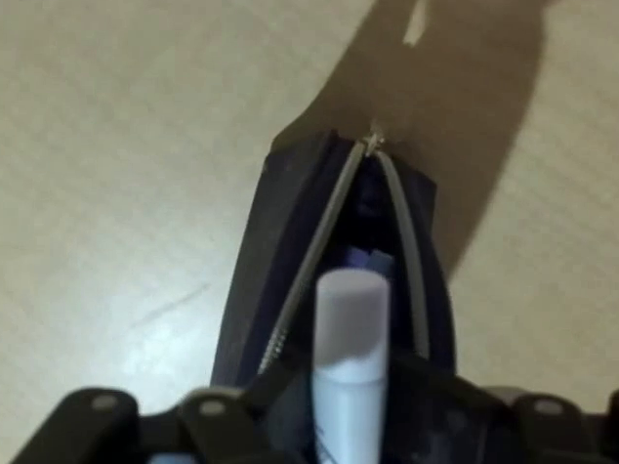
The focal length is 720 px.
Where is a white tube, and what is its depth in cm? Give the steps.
Pixel: (351, 342)
Edges: (312, 395), (386, 398)
Span in the image = √((386 − 312)² + (398 − 395)²) = 74 px
Actual span ≈ 1.6 cm
Depth = focal length × actual span ÷ span in the image = 720 × 1.6 ÷ 74 = 15.6 cm
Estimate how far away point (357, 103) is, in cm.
24.9
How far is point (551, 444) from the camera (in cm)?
11.5
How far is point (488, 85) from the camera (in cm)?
24.0
